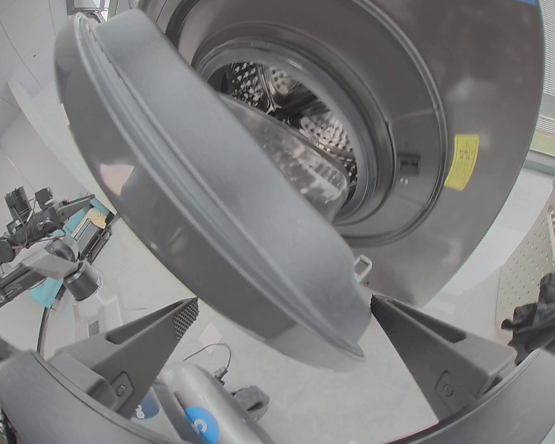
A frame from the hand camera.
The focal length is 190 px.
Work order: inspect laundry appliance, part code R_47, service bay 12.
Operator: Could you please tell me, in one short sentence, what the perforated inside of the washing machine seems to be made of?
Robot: It seems to be made of shiny metal.
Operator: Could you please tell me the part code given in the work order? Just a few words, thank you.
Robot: R_47
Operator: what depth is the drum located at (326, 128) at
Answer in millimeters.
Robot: 489 mm
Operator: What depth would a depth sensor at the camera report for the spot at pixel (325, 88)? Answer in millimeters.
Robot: 129 mm
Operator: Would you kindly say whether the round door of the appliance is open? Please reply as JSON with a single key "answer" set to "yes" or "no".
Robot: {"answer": "yes"}
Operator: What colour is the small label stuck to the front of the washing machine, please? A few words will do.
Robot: Bright yellow
